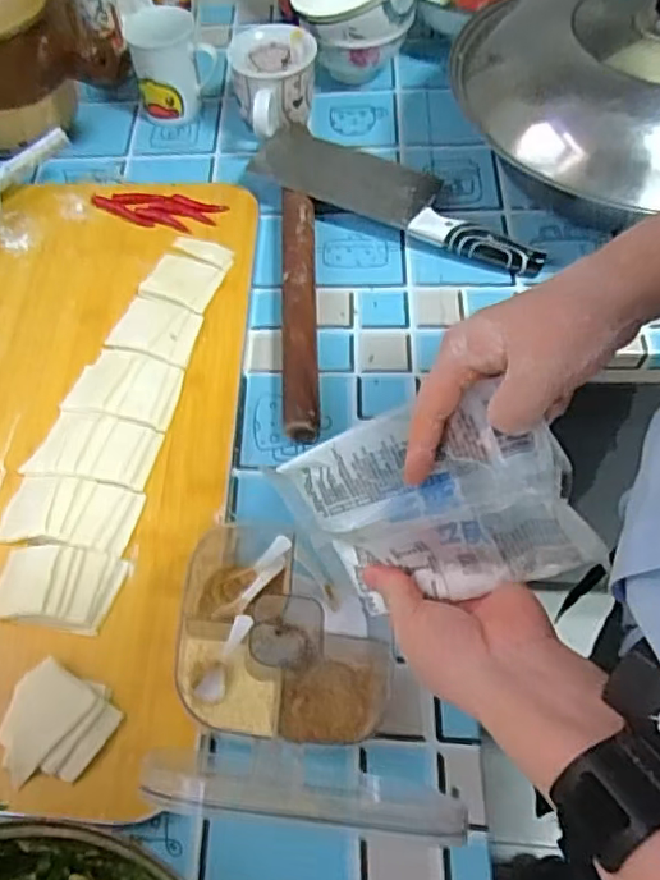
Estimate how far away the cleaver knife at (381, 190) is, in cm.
72.0
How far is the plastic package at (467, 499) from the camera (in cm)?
39.1
